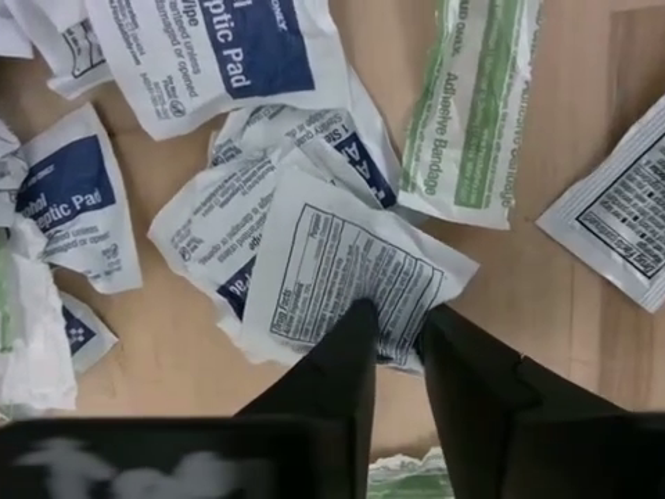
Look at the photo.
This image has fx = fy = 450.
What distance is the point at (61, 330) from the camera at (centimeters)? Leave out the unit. 12.9
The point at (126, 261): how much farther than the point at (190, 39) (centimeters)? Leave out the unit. 2.7
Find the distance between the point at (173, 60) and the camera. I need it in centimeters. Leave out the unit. 9.8
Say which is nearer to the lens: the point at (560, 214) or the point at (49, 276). point at (560, 214)
